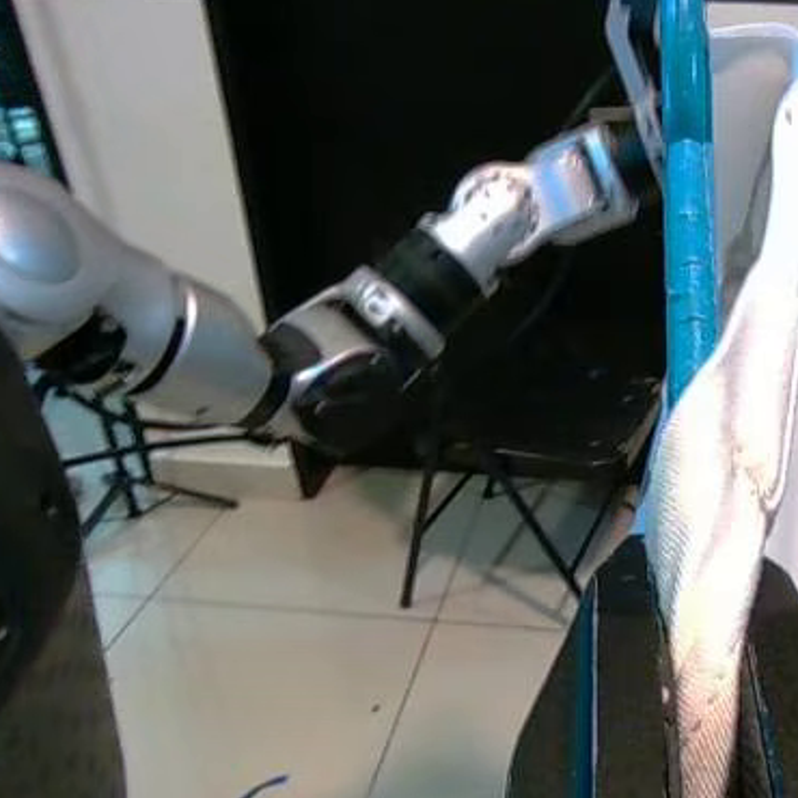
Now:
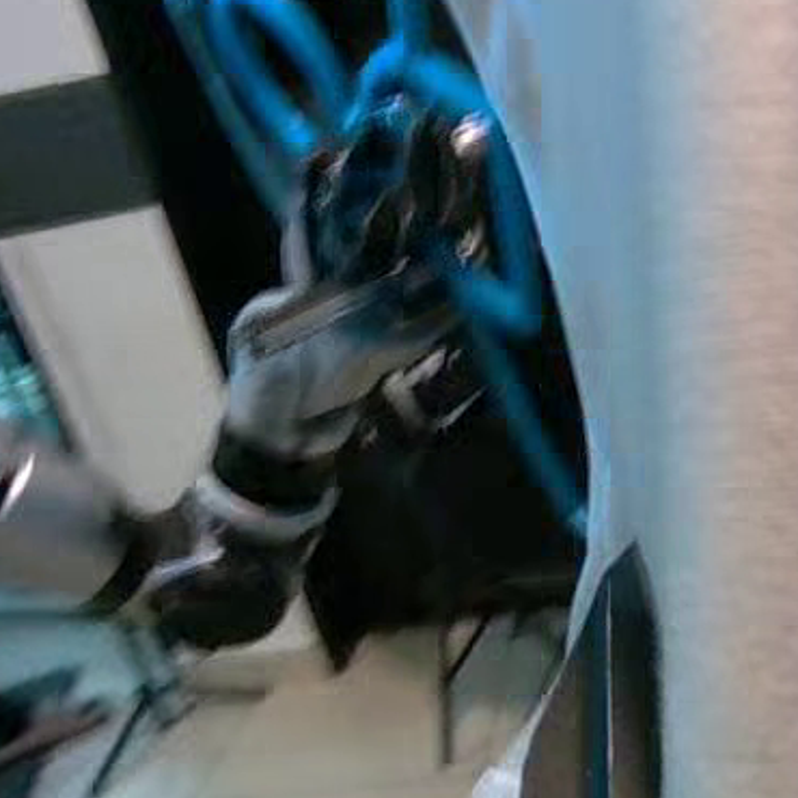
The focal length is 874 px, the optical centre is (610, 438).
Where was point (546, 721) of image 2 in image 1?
on the gripper
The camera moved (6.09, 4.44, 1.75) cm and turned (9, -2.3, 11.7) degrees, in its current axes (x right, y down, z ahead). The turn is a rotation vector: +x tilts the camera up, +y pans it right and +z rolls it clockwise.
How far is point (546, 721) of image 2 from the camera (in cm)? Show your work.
In image 1: it moves with the camera, so can't triangulate
Depth by eye ≈ 7.5 cm
